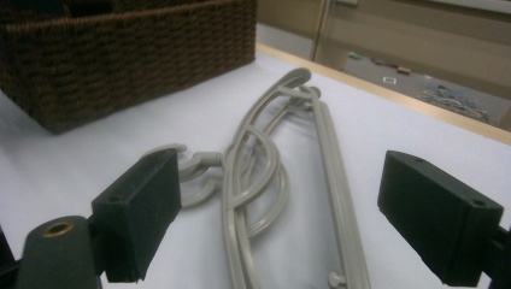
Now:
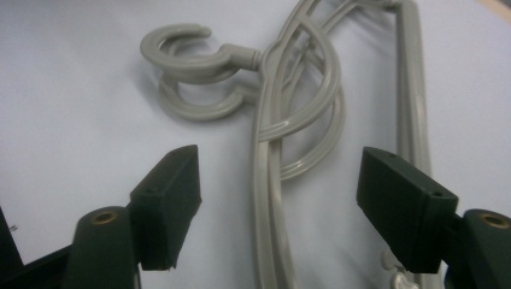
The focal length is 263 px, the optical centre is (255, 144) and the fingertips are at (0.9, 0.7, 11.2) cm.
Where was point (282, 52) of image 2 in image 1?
[236, 150]
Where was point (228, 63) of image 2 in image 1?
[200, 164]
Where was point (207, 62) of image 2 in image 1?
[185, 165]
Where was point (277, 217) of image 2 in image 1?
[247, 261]
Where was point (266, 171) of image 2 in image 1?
[234, 230]
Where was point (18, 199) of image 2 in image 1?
out of view
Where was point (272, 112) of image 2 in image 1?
[234, 189]
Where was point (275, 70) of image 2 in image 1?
[232, 162]
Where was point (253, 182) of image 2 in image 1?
[225, 240]
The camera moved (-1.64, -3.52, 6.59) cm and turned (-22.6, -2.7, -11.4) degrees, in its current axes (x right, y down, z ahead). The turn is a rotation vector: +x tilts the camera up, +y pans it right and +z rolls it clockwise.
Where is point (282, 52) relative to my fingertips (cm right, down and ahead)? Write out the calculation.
In image 1: (236, 150)
Lens distortion: small
Corrected for the turn = (236, 150) rotated by (22.6, 2.7, 11.4) degrees = (258, 39)
Parallax in x = 258 - 282 = -24 px
Pixels from centre = 258 - 255 = 3 px
Depth = (focal length * move right - pixels from centre * move ahead) / parallax = (263 * (-1.64) - 3 * 6.59) / (-24) = (-431.32 - 19.77) / (-24) = -451.09 / (-24) = 18.8 cm
Right of the camera = (x - centre x) * depth / focal length = (282 - 255) * 18.8 / 263 = 1.9 cm
Down from the camera = (y - centre y) * depth / focal length = (52 - 144) * 18.8 / 263 = -6.6 cm
From the fingertips = (right, down, depth) - fingertips = (1.9, -6.6, 18.8) - (0.9, 0.7, 11.2) = (1.0, -7.3, 7.6) cm
Would closing now pinch that exact spot? no
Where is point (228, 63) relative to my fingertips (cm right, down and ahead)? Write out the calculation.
In image 1: (200, 164)
Lens distortion: small
Corrected for the turn = (200, 164) rotated by (22.6, 2.7, 11.4) degrees = (218, 47)
Parallax in y = 47 - 63 = -16 px
Pixels from centre = 47 - 144 = -97 px
Depth = (focal length * move down - pixels from centre * move ahead) / parallax = (263 * (-3.52) - (-97) * 6.59) / (-16) = (-925.76 - (-639.23)) / (-16) = -286.53 / (-16) = 17.9 cm
Right of the camera = (x - centre x) * depth / focal length = (228 - 255) * 17.9 / 263 = -1.8 cm
Down from the camera = (y - centre y) * depth / focal length = (63 - 144) * 17.9 / 263 = -5.5 cm
From the fingertips = (right, down, depth) - fingertips = (-1.8, -5.5, 17.9) - (0.9, 0.7, 11.2) = (-2.7, -6.2, 6.7) cm
Would closing now pinch that exact spot? no
